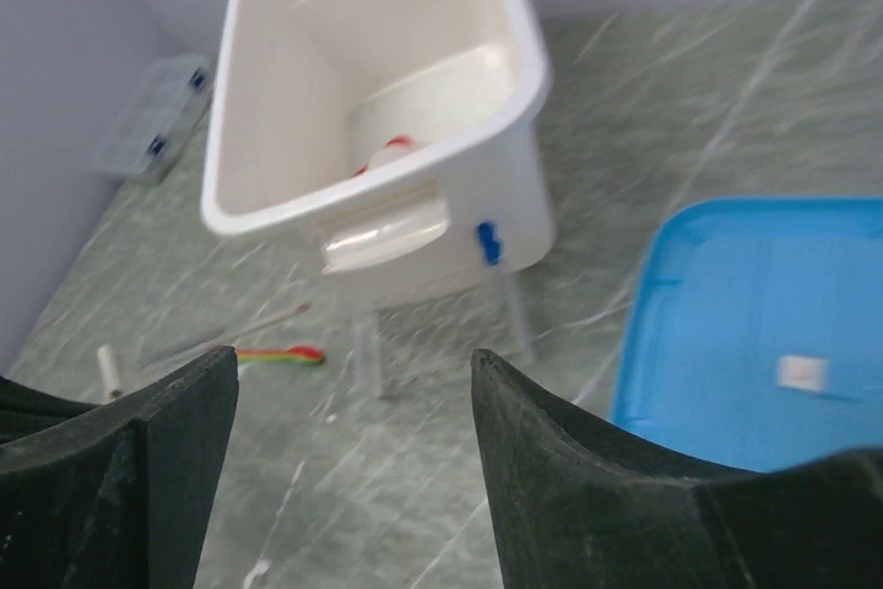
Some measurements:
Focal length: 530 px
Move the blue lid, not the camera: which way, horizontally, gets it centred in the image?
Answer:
Left
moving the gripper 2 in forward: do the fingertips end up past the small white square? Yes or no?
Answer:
No
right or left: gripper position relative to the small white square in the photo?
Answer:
Left
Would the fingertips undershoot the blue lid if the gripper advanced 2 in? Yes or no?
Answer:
Yes
